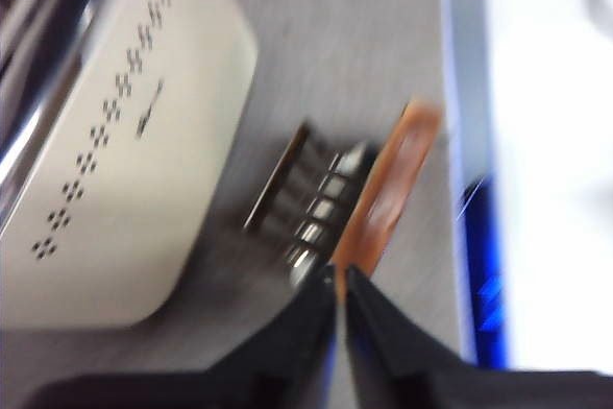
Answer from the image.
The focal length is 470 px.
If columns are counted from the image's right edge, is the bread @ (x=393, y=189)'s column number minus the toaster @ (x=123, y=163)'s negative or positive?
negative
If a laser pointer held at the bread @ (x=393, y=189) put its dot on the toaster @ (x=123, y=163), in which direction across the image was it shining, right or left?
left
